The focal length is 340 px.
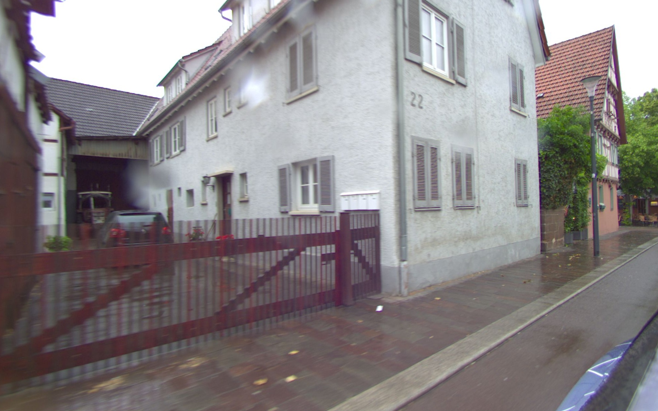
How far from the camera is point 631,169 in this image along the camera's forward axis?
2834 cm

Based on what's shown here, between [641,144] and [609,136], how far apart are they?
35.6 ft

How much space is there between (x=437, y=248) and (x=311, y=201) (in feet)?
9.30

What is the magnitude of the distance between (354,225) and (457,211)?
2.29 metres

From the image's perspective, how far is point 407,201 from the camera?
577 cm

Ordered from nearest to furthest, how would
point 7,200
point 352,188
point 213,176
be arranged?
point 7,200 → point 352,188 → point 213,176

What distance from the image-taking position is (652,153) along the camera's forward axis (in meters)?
25.9

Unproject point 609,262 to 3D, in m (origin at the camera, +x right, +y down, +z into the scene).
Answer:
(6.93, 1.36, 8.55)

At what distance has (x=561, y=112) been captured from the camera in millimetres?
11254

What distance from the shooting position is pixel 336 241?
506cm

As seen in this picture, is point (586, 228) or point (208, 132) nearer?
point (208, 132)

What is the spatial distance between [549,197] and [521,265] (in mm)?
3327

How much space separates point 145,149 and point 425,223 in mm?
17257

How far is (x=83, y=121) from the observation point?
69.9ft

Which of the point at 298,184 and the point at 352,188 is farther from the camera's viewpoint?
the point at 298,184

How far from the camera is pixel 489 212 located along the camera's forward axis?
25.9 ft

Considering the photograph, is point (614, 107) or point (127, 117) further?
point (127, 117)

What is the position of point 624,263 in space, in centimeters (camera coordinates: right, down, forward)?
(730, 139, 858)

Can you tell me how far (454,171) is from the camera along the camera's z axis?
6.87 meters

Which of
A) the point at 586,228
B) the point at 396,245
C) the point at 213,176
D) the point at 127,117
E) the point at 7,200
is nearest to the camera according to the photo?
the point at 7,200

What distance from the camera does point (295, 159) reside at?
7.78 meters

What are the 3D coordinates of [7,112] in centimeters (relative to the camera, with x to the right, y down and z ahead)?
(-363, -101, 380)

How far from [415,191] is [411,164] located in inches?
18.1
